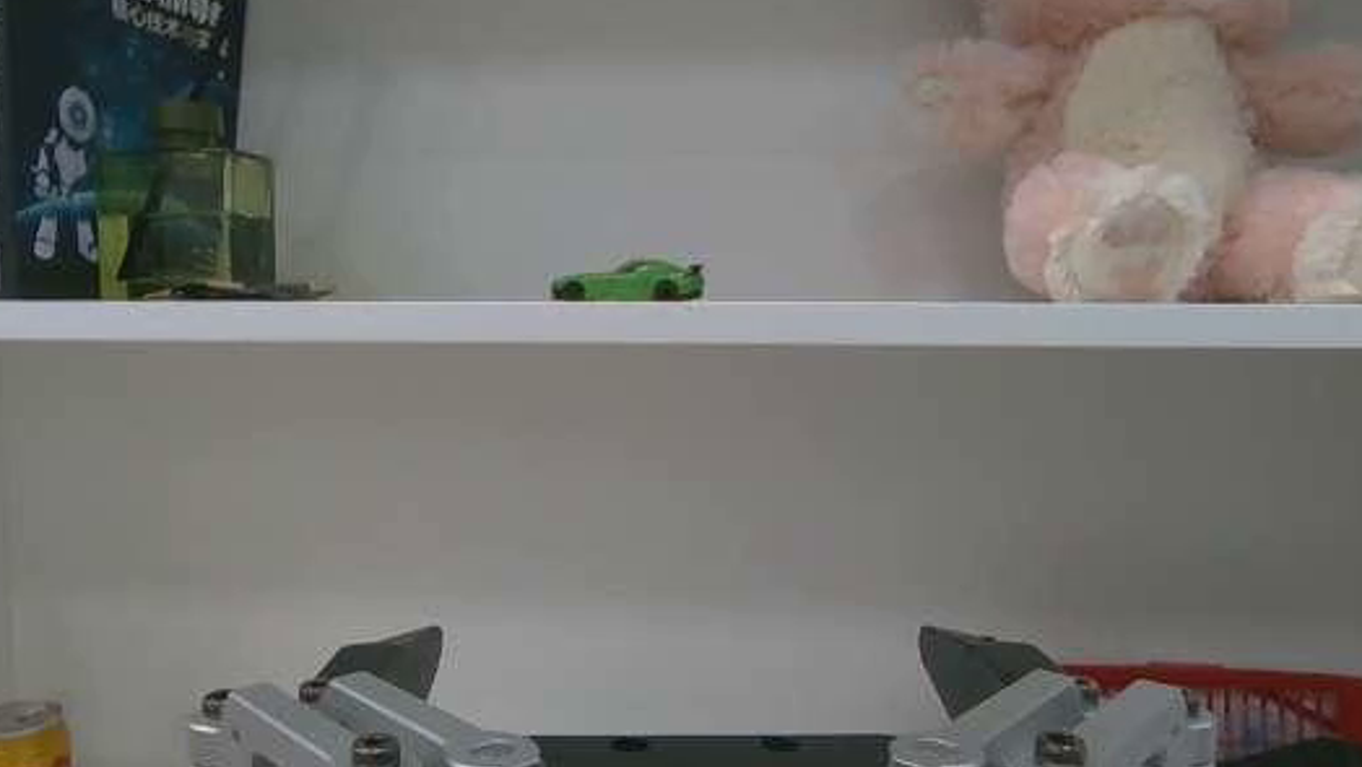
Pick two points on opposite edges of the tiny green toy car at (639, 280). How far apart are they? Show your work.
Actual span ≈ 8.1 cm
Edge pixels: (552, 280), (703, 280)
Span in the image = 703 - 552 = 151 px
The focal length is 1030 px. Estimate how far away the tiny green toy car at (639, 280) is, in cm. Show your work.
Distance from the camera = focal length * actual span / span in the image = 1030 * 8.1 / 151 = 55.3 cm
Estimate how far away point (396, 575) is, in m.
0.722
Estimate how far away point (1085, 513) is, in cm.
66.7
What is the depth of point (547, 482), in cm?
70.4
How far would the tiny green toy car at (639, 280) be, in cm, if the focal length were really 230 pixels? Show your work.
Distance from the camera = focal length * actual span / span in the image = 230 * 8.1 / 151 = 12.3 cm
